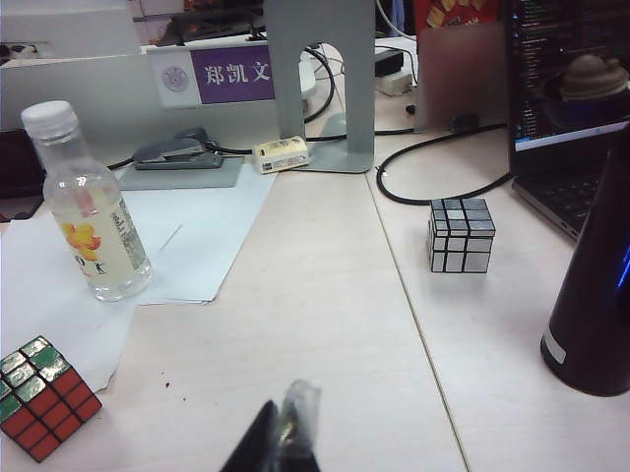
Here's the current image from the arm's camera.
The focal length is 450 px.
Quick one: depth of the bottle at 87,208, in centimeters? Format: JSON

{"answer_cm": 41.4}

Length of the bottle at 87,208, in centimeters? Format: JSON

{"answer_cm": 20.3}

